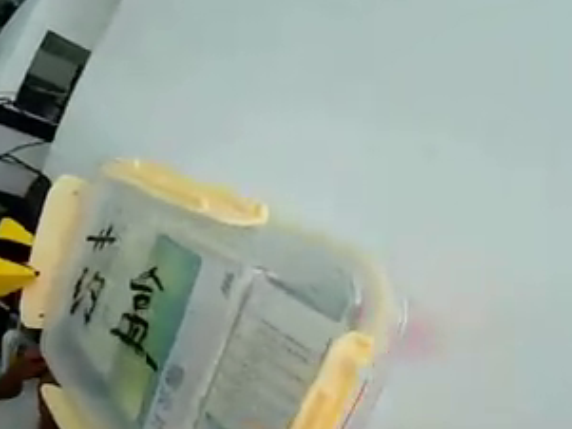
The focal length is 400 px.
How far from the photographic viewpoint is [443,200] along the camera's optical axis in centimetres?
22.1

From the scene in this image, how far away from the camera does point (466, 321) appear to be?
0.194 meters

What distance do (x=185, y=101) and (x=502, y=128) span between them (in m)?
0.303

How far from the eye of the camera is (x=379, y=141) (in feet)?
0.839

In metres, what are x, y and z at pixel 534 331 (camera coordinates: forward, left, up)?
(0.171, -0.128, -0.055)

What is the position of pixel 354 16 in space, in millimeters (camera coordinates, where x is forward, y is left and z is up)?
(300, -56, 165)

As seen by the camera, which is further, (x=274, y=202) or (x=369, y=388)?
(x=274, y=202)

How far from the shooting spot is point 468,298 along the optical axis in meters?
0.197

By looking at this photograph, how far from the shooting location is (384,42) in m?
0.276

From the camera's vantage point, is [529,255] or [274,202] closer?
[529,255]

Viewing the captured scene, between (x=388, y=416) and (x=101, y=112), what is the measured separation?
20.55 inches

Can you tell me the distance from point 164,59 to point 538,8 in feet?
1.323

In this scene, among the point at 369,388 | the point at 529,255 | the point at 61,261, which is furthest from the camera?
the point at 61,261

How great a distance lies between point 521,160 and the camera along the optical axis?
20.0 cm

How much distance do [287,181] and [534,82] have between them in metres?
0.183

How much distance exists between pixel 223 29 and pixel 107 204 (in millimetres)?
248

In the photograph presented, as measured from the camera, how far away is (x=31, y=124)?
2.646ft

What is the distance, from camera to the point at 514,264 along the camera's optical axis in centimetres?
18.8

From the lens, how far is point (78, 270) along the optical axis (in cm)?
24.8

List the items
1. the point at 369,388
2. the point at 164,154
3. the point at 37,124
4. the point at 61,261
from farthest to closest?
the point at 37,124, the point at 164,154, the point at 61,261, the point at 369,388

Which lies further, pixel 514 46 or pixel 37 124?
pixel 37 124

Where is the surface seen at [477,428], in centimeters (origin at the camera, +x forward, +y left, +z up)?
(17.2, -10.2, -10.8)

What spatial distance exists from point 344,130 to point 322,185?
0.042m
